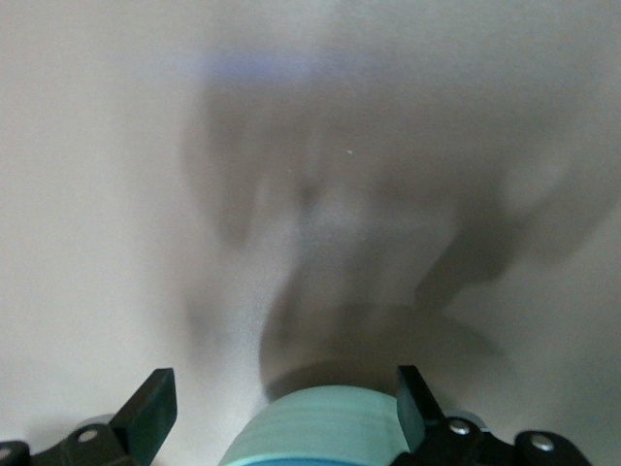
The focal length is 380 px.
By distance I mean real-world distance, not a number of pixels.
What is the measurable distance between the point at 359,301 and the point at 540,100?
10.4 centimetres

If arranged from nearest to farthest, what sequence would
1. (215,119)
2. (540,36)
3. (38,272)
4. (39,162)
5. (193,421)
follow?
(540,36), (215,119), (39,162), (38,272), (193,421)

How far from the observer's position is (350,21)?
0.117 metres

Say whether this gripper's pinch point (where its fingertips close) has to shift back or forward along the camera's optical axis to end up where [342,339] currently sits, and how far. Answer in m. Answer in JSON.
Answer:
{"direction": "forward", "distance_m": 0.021}

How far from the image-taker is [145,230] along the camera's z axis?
6.91 inches

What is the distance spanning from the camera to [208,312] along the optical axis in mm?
194

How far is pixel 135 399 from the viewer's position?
0.122m

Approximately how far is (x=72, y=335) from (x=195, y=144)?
6.40 inches

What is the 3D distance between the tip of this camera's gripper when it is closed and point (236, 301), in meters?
0.044

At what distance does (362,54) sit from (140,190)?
10.9 cm

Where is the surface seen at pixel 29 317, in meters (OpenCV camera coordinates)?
(-0.174, 0.051, 0.229)

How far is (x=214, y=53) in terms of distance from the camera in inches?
5.10

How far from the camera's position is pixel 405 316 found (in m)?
0.170

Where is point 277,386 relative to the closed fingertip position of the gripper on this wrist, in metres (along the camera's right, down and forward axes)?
(-0.010, 0.027, 0.050)

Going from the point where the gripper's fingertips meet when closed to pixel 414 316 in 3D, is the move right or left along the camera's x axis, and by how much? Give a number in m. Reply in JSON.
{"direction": "right", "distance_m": 0.057}

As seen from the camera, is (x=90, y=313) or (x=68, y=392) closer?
(x=90, y=313)

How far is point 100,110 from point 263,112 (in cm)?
6.8

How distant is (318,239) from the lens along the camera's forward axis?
159 mm

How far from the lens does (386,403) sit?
0.177m

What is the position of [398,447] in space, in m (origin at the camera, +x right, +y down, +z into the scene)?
(0.033, 0.083, 0.146)

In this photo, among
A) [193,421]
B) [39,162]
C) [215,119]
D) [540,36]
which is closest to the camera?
[540,36]

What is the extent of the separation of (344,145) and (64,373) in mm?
248

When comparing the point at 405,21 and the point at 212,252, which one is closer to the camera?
the point at 405,21

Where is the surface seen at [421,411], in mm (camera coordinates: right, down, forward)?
(34, 55, 116)

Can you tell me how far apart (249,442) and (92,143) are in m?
0.144

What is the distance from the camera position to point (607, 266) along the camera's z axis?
0.140 meters
